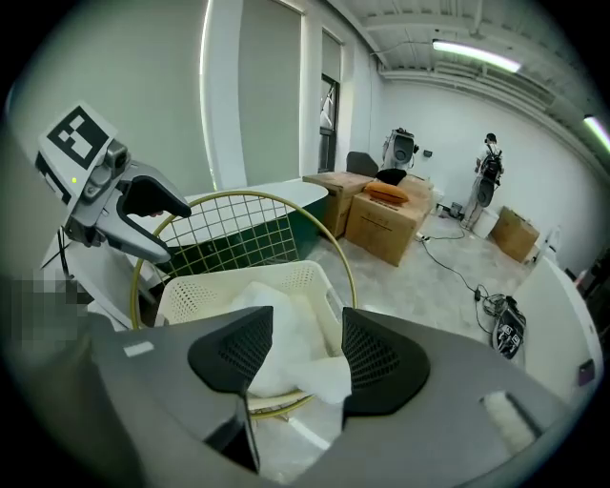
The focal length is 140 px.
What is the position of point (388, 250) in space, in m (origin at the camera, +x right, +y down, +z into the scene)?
(0.667, 0.090, 1.072)

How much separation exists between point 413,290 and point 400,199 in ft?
2.325

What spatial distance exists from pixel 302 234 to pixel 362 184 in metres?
0.766

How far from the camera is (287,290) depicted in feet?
1.138

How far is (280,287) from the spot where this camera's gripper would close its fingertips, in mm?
247

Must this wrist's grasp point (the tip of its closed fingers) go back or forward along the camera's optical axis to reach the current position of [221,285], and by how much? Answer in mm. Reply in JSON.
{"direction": "forward", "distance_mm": 181}

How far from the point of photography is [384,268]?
41.79 inches

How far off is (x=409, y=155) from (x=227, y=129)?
7.294 ft

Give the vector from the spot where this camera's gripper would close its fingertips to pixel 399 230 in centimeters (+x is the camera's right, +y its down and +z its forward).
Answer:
(69.5, -11.9, 84.0)

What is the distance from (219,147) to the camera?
2.539ft

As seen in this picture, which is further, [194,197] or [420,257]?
[420,257]

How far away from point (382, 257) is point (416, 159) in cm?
249.5

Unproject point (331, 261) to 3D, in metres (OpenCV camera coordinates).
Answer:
(0.197, 0.179, 1.118)

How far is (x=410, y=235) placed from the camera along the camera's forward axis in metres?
0.909

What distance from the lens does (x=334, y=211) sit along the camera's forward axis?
115.1 centimetres

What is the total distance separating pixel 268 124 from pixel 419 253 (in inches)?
74.13

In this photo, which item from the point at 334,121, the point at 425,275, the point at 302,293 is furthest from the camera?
the point at 334,121

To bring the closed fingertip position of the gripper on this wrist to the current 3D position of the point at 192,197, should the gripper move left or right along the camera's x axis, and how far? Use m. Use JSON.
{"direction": "left", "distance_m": 0.700}

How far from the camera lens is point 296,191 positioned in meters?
0.976

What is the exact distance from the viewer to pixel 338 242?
1.322 metres

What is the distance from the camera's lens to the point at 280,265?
0.323 metres

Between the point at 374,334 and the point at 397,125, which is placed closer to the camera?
the point at 374,334

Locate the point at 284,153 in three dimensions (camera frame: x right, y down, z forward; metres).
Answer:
(-0.224, -0.875, 1.338)

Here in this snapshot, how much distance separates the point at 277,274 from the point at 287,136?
1465 millimetres

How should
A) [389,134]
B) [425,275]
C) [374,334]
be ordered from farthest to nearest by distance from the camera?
[389,134] > [425,275] > [374,334]

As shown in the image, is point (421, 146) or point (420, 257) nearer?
point (420, 257)

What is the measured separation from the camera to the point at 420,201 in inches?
40.07
